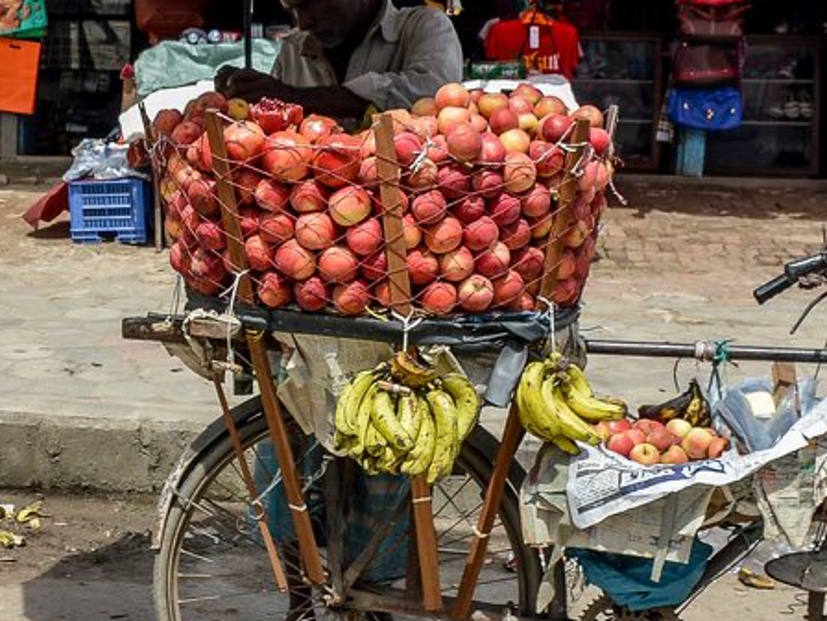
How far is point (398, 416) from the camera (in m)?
3.23
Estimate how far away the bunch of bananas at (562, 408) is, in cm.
320.9
